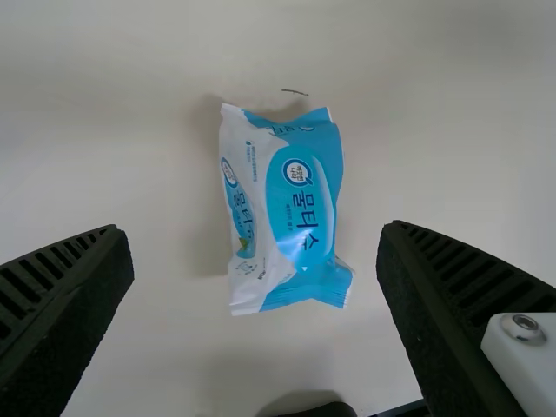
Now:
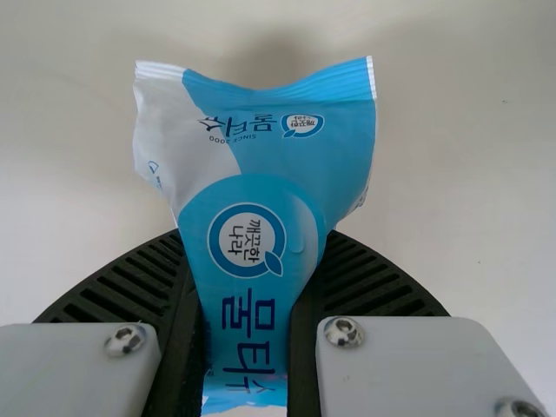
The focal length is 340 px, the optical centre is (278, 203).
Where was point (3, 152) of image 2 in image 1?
[86, 90]
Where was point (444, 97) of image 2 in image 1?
[366, 78]
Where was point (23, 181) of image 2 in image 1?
[102, 112]
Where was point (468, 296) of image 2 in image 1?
[389, 191]
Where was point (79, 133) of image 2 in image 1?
[148, 81]
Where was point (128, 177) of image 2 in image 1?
[184, 113]
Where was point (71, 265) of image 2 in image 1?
[139, 176]
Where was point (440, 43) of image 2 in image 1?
[362, 49]
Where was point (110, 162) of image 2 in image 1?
[171, 102]
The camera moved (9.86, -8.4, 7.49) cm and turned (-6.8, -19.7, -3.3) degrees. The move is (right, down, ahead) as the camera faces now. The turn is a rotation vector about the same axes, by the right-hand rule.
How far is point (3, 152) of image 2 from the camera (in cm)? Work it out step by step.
Match in image 1: (86, 90)
Lens distortion: small
With the camera's turn undone = (86, 90) rotated by (6.8, 19.7, 3.3) degrees = (222, 52)
Shift in x = 222 - 3 = 219 px
Pixels from centre = 222 - 278 = -56 px
Depth = (focal length * move right - pixels from centre * move ahead) / shift = (340 * 9.86 - (-56) * 7.49) / 219 = (3352.4 - (-419.44)) / 219 = 3771.84 / 219 = 17.2 cm
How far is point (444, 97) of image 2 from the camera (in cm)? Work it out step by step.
Match in image 1: (366, 78)
Lens distortion: small
With the camera's turn undone = (366, 78) rotated by (6.8, 19.7, 3.3) degrees = (531, 12)
Shift in x = 531 - 444 = 87 px
Pixels from centre = 531 - 278 = 253 px
Depth = (focal length * move right - pixels from centre * move ahead) / shift = (340 * 9.86 - 253 * 7.49) / 87 = (3352.4 - 1894.97) / 87 = 1457.43 / 87 = 16.8 cm
